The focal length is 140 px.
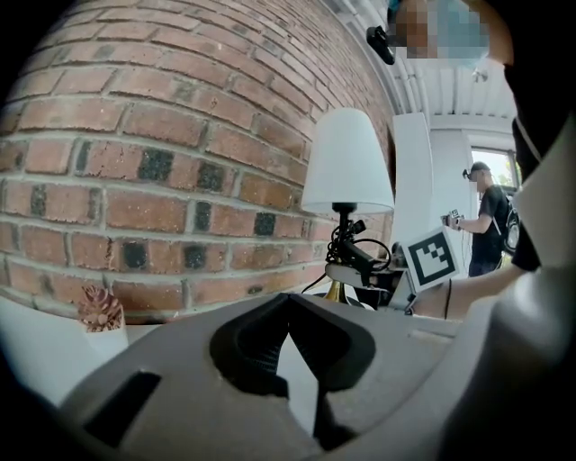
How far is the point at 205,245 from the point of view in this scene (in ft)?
0.592

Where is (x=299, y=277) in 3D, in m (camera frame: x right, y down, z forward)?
(0.025, 0.125, 0.329)

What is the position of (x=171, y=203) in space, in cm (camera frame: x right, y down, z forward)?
(-15.3, -3.3, 14.3)

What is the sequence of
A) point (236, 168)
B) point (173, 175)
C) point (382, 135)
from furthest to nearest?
point (382, 135)
point (236, 168)
point (173, 175)

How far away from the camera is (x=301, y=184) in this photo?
11.35 inches

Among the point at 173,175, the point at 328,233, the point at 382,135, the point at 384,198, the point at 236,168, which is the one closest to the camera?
the point at 173,175

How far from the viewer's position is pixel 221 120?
6.36 inches

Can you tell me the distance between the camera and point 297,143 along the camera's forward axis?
10.35 inches

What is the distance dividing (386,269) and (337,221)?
0.826ft

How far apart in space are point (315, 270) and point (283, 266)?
127 mm

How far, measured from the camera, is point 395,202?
0.797 meters

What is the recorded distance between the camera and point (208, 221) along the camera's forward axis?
17.9 cm

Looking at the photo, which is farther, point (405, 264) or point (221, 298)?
point (221, 298)

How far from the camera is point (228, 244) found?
0.667 feet

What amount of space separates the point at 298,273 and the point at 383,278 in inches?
7.74

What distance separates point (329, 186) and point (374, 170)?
0.071 m

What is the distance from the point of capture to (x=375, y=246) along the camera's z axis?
80.0 cm

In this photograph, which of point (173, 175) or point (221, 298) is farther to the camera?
point (221, 298)

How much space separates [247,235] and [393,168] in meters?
1.405

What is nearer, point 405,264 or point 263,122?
point 405,264

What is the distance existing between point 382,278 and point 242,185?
256mm

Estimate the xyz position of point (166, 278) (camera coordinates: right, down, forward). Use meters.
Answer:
(-0.173, 0.071, 0.146)

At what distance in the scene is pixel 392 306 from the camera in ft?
0.473
